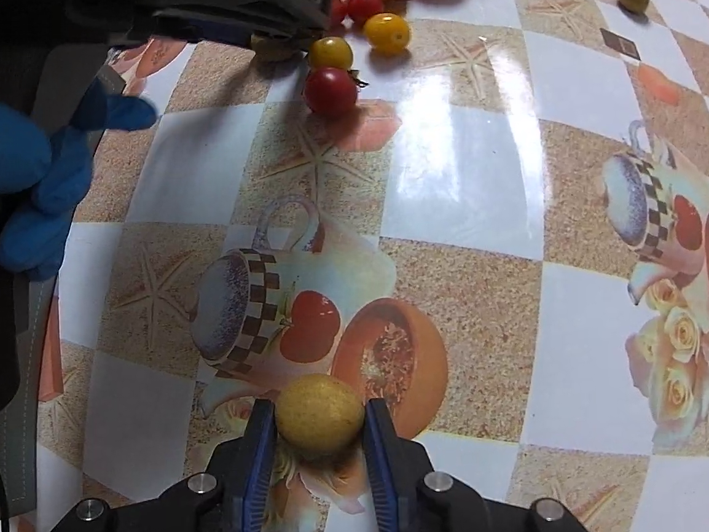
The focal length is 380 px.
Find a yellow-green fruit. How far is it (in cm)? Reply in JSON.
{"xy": [318, 411], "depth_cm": 11.0}
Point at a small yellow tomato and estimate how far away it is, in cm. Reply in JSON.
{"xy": [386, 31], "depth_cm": 13.3}
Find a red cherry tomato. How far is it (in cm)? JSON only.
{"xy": [328, 89], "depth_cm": 13.3}
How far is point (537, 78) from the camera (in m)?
0.128
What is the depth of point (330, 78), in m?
0.132
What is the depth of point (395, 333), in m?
0.131
